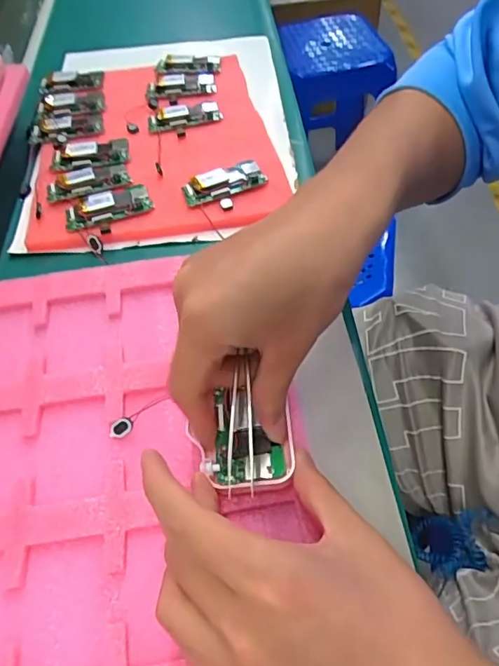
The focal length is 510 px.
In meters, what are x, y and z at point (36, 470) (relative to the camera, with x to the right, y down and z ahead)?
(-0.126, 0.082, 0.302)

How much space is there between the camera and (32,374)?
13.31 inches

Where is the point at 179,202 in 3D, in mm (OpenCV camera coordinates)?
(-60, -111, 435)

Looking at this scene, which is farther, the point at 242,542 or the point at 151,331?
the point at 151,331

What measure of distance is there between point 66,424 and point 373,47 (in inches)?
47.09

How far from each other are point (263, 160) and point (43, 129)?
0.229 m

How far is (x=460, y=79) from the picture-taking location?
33.8cm

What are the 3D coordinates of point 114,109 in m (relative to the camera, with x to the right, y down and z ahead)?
(-0.139, -0.231, 0.526)

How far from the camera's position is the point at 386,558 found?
22.5cm

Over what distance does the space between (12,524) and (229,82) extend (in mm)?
475

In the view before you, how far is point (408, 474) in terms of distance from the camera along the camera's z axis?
0.509 meters

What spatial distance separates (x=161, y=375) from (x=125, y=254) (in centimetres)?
14.0

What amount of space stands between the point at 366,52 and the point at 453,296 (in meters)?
0.912

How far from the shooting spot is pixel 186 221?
1.392ft

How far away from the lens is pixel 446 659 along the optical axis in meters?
0.197

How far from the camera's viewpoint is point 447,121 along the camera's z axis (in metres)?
0.338

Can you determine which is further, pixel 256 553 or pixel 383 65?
pixel 383 65

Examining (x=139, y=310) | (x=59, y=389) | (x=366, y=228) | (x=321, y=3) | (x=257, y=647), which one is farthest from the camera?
(x=321, y=3)

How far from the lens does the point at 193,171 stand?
46.3cm

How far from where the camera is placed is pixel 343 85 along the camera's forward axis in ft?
3.935

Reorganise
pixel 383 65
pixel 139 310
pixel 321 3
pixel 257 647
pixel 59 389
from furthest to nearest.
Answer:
pixel 321 3, pixel 383 65, pixel 139 310, pixel 59 389, pixel 257 647

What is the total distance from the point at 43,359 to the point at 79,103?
0.321m

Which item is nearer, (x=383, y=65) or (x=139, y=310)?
(x=139, y=310)
